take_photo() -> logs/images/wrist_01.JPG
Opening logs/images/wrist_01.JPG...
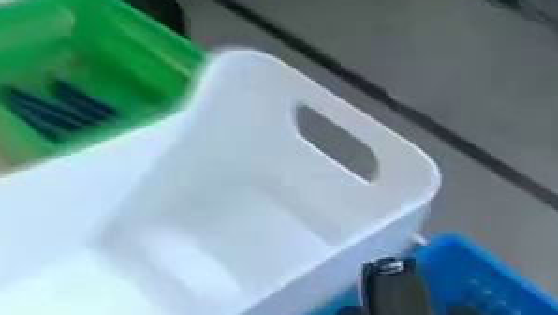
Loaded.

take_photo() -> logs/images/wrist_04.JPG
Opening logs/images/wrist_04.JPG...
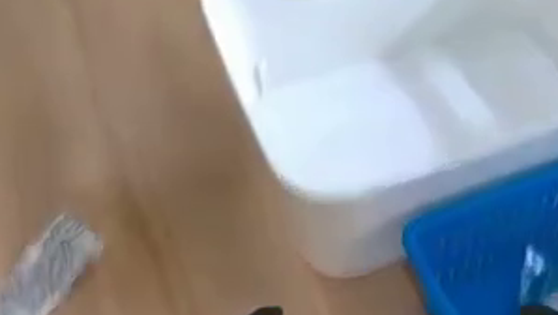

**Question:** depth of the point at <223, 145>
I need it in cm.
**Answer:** Around 33.0 centimeters.

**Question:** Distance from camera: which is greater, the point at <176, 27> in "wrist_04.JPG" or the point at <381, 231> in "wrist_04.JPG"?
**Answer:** It would be the point at <176, 27> in "wrist_04.JPG".

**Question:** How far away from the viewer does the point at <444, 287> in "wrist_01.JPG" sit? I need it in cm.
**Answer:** Roughly 24.2 centimeters from the viewpoint.

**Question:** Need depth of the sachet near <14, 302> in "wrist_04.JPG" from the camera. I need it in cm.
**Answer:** The camera is 28.2 centimeters from the sachet near <14, 302> in "wrist_04.JPG".

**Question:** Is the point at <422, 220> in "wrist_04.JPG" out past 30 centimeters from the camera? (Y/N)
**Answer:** N

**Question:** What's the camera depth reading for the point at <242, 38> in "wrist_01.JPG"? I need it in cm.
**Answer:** Maybe 244.7 centimeters.

